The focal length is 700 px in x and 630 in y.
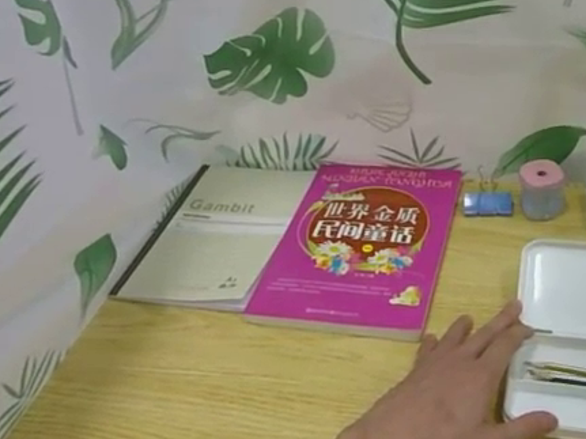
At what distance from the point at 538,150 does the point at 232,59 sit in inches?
12.74

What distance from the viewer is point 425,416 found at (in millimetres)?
494

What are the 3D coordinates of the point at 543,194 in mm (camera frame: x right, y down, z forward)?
(247, -24, 674)

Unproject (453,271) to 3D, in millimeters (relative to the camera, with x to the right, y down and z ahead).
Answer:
(152, 57, 670)

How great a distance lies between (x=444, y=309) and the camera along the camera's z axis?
64.3 cm

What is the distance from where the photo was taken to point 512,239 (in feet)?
2.269

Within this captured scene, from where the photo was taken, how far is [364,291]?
26.25 inches

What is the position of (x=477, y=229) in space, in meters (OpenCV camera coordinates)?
(0.185, 0.013, 0.704)

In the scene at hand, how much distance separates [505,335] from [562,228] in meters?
0.181

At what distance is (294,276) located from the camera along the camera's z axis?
27.50 inches

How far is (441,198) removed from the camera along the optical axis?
734mm

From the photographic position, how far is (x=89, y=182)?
23.95 inches

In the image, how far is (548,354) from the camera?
57.4 centimetres

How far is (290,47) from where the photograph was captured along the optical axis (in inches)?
27.04
